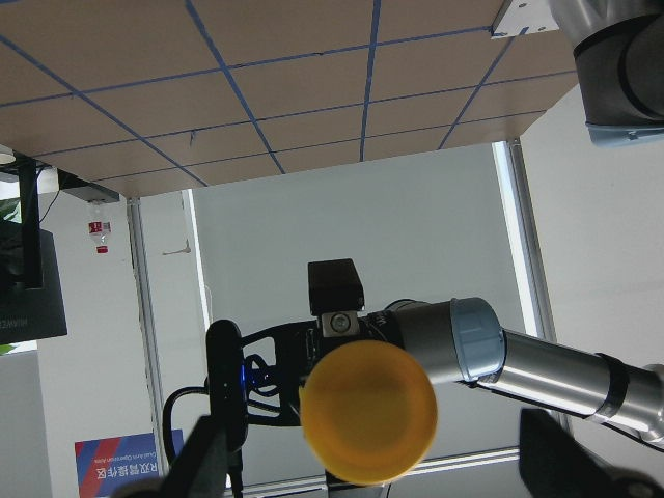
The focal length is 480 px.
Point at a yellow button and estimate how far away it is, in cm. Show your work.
Location: (367, 398)
Edge pixels: (337, 349), (400, 475)
Size in the image = sqrt((400 - 337)^2 + (475 - 349)^2) = 141 px
Real size ≈ 3.9 cm
Distance from the camera = focal length * real size / size in the image = 480 * 3.9 / 141 = 13.3 cm
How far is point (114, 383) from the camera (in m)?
2.555
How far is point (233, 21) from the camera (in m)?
0.644
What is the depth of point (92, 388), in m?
2.556
